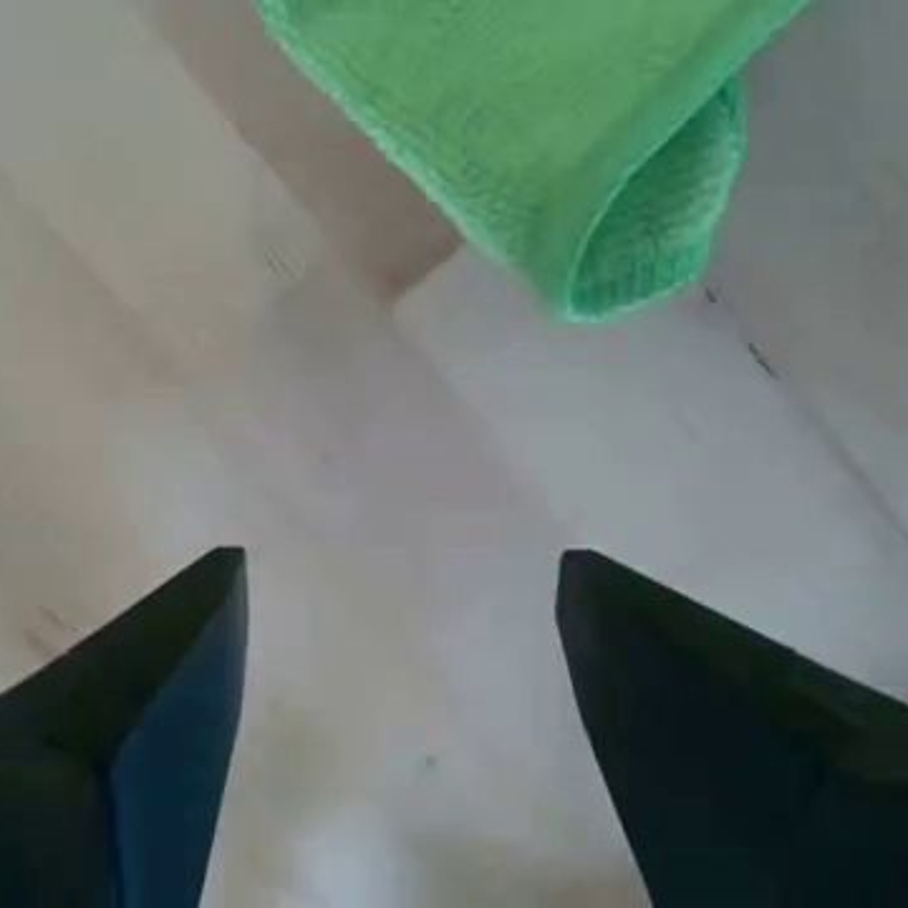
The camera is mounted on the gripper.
(1) how far r the fingers from the green towel at (551, 109)
Use inches.
Solution: 2.7 in
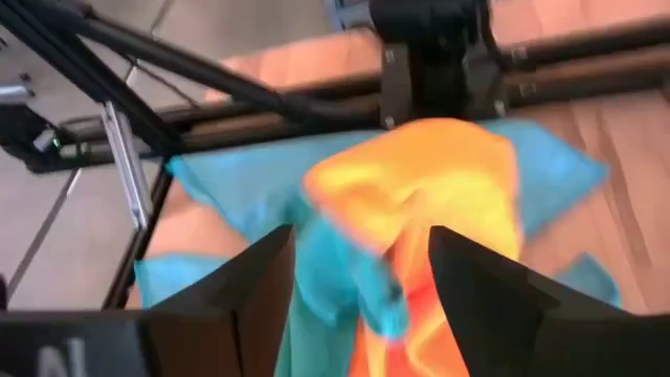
(2) how far r the fingers from the teal cloth at (243, 179)
Use inches.
Solution: 12.8 in
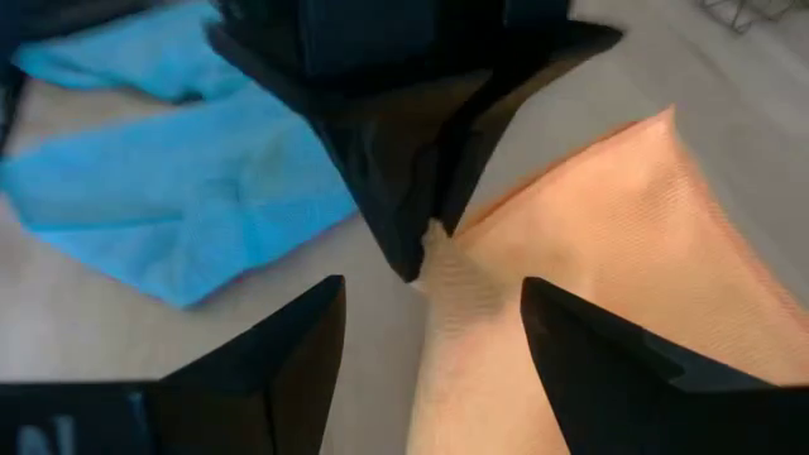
(3) how far r the fingers from the cloth at (178, 196)
Use inches.
Solution: 9.1 in
